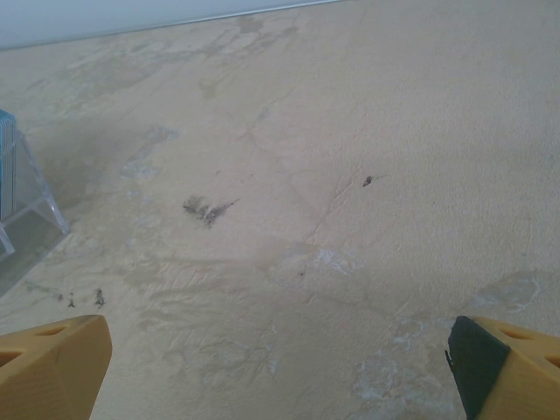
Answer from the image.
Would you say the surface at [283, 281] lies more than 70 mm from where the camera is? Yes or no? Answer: Yes
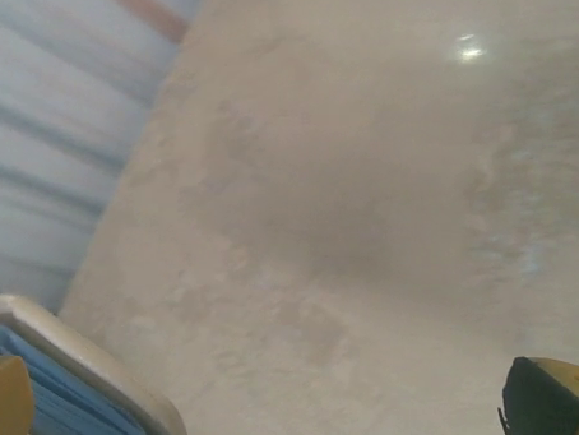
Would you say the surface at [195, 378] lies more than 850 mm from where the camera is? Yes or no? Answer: No
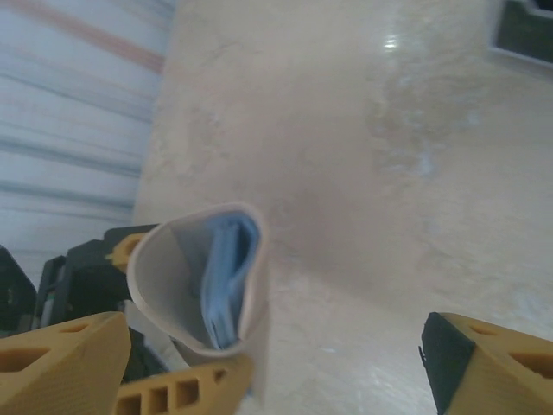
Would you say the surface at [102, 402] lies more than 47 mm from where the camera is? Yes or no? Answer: Yes
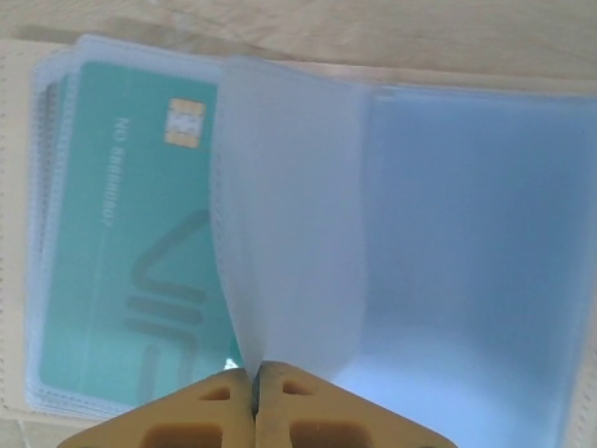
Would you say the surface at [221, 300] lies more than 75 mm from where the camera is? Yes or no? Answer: Yes
